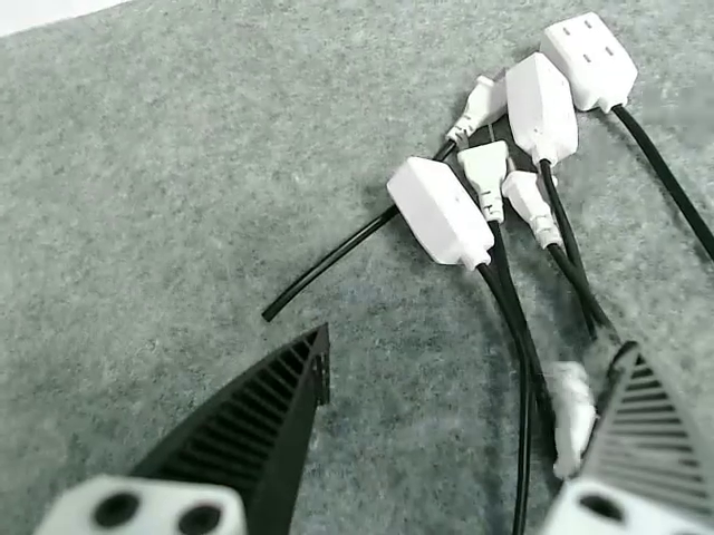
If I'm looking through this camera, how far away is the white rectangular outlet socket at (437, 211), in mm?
About 218 mm from the camera.

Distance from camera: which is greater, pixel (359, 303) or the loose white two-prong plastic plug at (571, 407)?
That would be pixel (359, 303).

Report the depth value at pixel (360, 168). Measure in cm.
The depth is 26.5 cm.

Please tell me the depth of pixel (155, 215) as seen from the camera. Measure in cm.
About 27.1 cm from the camera.

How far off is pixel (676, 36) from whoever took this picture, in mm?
Approximately 276 mm.

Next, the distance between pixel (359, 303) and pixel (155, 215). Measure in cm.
Just about 12.5 cm.

